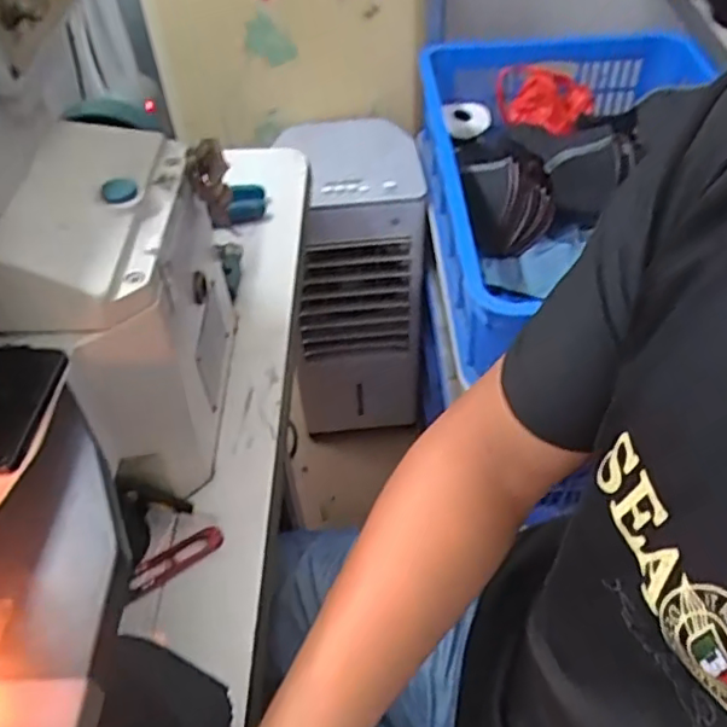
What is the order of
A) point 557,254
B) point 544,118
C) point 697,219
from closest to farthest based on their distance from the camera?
point 697,219 → point 557,254 → point 544,118

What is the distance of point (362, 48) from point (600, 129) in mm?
356

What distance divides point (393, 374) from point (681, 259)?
3.236 feet

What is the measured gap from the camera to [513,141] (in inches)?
41.11

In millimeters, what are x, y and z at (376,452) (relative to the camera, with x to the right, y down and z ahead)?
(25, 174, 1368)

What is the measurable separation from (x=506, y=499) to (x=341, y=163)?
677mm

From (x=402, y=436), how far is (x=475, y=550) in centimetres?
98.3

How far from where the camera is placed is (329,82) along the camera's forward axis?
1.015m

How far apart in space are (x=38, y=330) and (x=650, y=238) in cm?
34.6

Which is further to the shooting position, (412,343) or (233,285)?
(412,343)

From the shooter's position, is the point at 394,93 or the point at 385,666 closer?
the point at 385,666

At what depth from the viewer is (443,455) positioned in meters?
0.420

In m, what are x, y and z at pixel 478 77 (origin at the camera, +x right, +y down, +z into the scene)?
(0.175, -0.434, 1.060)

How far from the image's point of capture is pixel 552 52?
3.469ft

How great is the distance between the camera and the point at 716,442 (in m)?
0.256

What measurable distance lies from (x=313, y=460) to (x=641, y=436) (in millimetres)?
1061

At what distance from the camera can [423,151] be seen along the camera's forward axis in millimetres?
1050

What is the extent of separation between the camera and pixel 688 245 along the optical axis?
0.279 m

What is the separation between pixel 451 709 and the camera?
513mm

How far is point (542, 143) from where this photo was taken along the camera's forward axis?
1017 mm

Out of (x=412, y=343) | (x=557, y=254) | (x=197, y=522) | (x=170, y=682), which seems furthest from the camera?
(x=412, y=343)

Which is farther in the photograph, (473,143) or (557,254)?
(473,143)

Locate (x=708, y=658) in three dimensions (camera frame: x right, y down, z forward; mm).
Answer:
(131, 112, 265)
